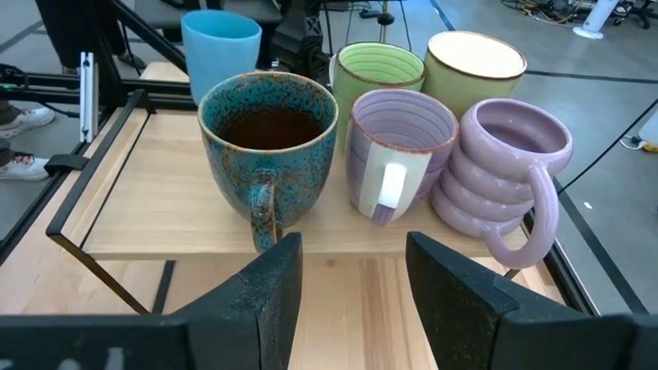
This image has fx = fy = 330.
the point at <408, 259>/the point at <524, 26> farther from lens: the point at <524, 26>
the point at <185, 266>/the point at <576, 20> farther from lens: the point at <576, 20>
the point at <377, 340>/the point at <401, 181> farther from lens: the point at <377, 340>
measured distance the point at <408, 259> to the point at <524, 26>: 4763 mm
